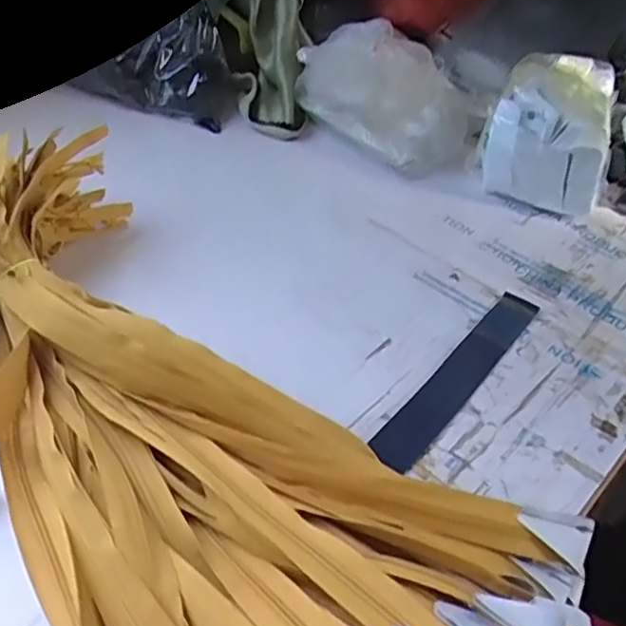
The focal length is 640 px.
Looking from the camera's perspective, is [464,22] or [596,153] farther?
[464,22]

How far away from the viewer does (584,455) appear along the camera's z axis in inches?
20.32

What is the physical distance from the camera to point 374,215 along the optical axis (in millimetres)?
735

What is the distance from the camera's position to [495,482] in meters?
0.501

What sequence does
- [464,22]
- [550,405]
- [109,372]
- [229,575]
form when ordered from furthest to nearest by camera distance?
[464,22], [550,405], [109,372], [229,575]

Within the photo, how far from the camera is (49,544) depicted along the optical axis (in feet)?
1.377

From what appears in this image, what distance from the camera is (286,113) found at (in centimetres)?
85.8

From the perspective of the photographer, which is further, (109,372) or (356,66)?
(356,66)

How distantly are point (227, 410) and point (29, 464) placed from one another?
152 mm

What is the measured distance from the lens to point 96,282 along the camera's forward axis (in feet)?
2.524

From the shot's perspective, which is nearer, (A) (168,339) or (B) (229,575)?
(B) (229,575)

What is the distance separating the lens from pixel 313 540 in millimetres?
396

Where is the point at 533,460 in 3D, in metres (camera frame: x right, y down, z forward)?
(0.175, 0.117, 0.513)

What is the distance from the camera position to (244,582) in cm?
39.6

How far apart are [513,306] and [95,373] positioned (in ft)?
1.272

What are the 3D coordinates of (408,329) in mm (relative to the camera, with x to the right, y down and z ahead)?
(92, 15, 615)

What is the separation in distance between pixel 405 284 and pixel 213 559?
0.346 meters

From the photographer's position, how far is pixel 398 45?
2.528 ft

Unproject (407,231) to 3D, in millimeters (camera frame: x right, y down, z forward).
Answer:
(106, -91, 719)

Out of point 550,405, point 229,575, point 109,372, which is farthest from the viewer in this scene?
point 550,405

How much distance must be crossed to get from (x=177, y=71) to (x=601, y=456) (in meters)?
0.682

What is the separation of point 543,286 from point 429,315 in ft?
0.425

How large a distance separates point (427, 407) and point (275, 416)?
134 millimetres
